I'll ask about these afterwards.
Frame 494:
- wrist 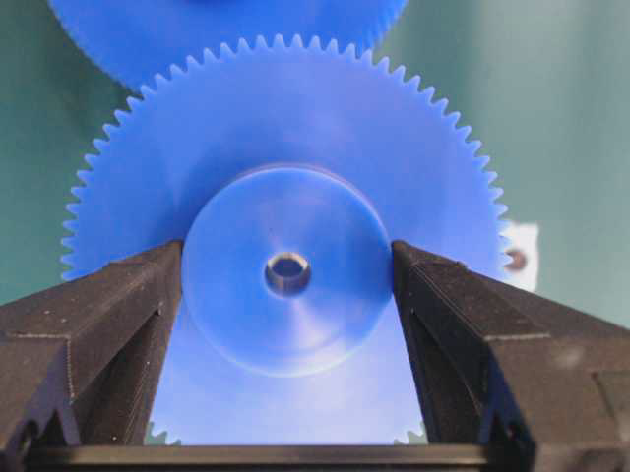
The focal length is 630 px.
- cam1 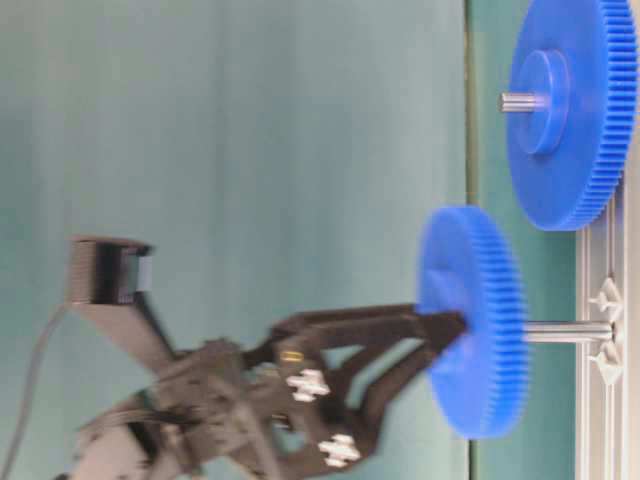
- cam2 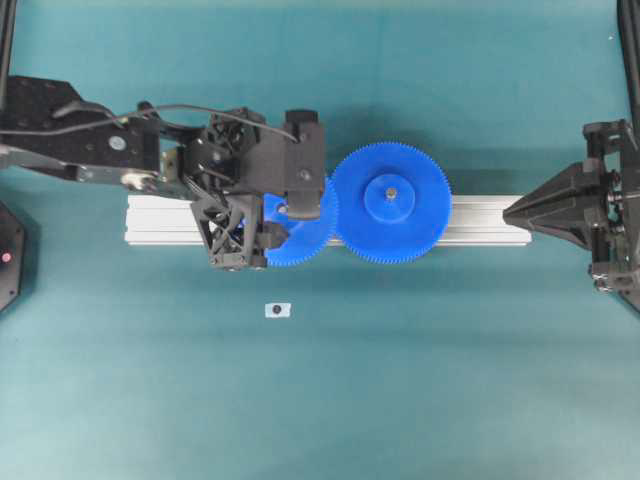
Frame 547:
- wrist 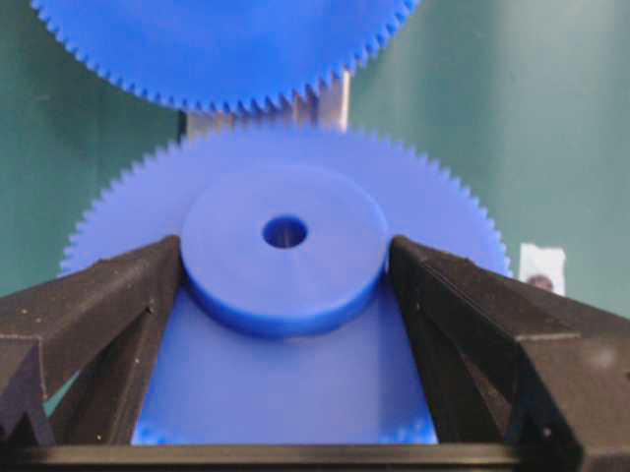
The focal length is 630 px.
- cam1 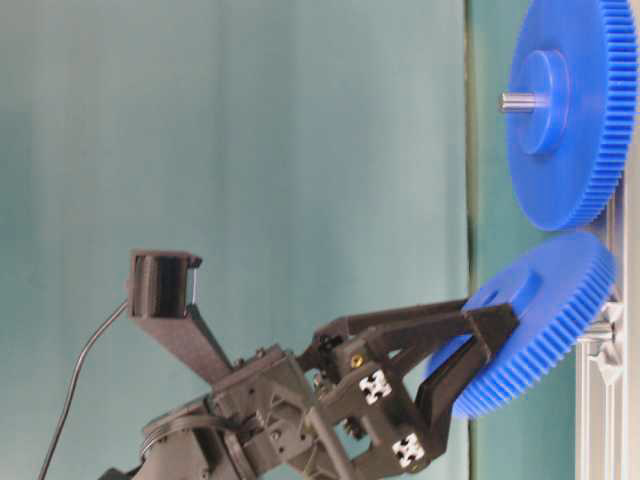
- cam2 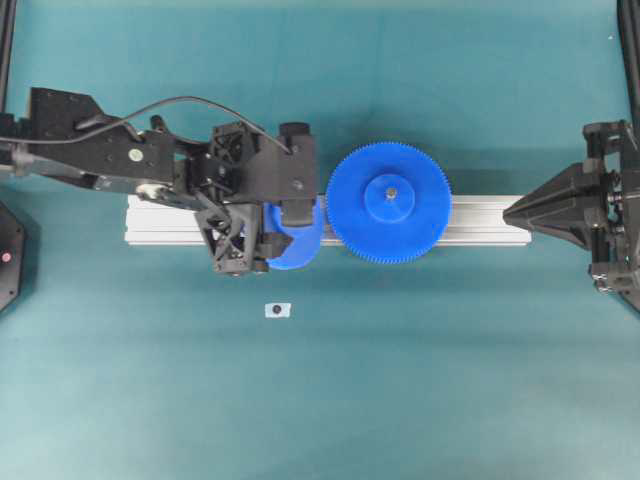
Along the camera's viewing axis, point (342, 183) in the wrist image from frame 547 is 16.7 centimetres out.
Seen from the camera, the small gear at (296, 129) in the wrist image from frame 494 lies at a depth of 16.0 centimetres.
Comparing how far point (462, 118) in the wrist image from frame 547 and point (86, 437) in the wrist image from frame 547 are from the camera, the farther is point (462, 118) in the wrist image from frame 547.
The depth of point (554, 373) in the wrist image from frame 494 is 8.3 centimetres.
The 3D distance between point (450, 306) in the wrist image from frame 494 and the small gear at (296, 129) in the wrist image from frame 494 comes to 7.0 centimetres.
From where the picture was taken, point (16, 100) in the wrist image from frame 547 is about 24.5 centimetres away.
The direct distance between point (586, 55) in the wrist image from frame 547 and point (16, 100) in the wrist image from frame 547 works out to 21.9 centimetres.
